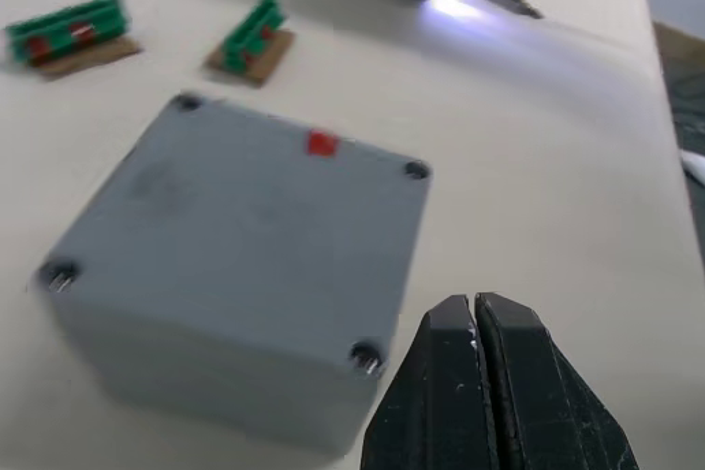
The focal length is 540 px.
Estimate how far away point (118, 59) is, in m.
0.21
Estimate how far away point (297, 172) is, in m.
0.14
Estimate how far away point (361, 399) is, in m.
0.12
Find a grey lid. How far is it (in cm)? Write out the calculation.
Pixel: (258, 202)
Edges: (102, 189), (408, 267)
Size in pixels = √((408 - 102)² + (267 - 189)²) = 316 px
Actual size ≈ 7.0 cm
Distance = focal length × actual size / size in pixels = 540 × 7.0 / 316 = 12.0 cm
